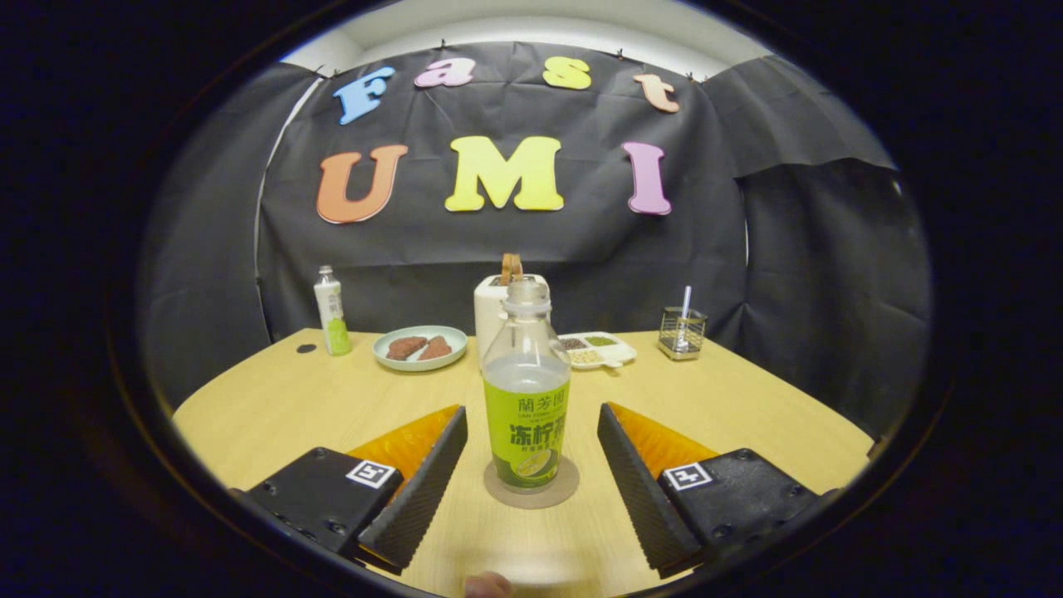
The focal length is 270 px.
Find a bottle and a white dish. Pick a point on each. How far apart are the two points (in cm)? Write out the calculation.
Bottle: pixel (526, 358), depth ≈ 15.8 cm
White dish: pixel (452, 335), depth ≈ 56.3 cm
Difference across the image ≈ 18.7 cm
Depth difference = 56.3 − 15.8 = 40.5 cm
Straight-line distance = √(difference across the image² + depth difference²) = √(18.7² + 40.5²) = 44.6 cm
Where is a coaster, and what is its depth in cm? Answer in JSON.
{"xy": [559, 491], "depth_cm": 18.1}
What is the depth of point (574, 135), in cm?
66.1
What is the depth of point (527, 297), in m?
0.163
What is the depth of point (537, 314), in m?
0.164
